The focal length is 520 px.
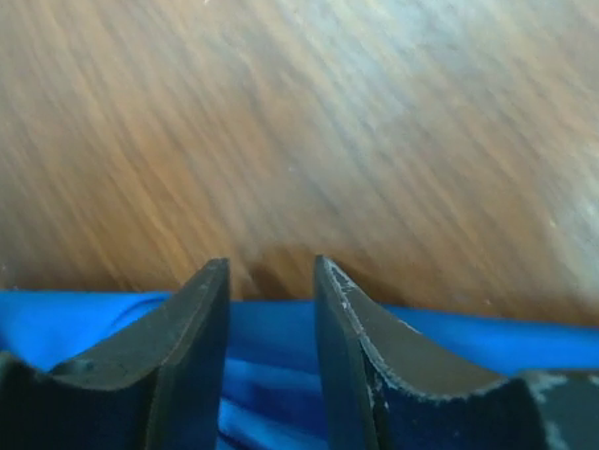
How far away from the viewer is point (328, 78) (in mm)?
141

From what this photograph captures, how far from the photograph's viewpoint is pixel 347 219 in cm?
14.6

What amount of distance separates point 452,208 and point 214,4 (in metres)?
0.09

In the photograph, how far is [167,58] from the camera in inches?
6.22

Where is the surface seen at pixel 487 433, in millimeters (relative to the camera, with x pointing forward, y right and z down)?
(39, 14, 15)

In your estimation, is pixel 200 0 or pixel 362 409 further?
pixel 200 0

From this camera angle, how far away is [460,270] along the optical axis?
0.449ft

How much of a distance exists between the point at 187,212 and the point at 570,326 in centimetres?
11.1

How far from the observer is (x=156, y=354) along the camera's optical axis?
0.264 ft

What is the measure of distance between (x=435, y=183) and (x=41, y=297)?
5.32 inches

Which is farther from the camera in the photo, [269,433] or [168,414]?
[269,433]

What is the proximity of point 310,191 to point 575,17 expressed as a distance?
77mm

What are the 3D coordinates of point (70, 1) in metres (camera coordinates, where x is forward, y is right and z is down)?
(0.168, -0.077, -0.075)

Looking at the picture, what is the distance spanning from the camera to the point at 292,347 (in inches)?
6.00

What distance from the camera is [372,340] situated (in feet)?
0.29

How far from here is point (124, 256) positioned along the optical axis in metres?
0.18

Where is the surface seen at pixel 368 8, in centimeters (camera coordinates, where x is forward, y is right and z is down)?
(13.4, 1.8, -5.6)

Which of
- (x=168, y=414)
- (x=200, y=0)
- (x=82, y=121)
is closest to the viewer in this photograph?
(x=168, y=414)

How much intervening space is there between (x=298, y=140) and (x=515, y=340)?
0.08m

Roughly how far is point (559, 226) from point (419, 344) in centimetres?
6.1

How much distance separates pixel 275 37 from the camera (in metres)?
0.14

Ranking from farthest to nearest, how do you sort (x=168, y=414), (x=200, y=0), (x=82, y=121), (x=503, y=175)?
(x=82, y=121)
(x=200, y=0)
(x=503, y=175)
(x=168, y=414)

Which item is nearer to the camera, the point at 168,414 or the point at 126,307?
the point at 168,414
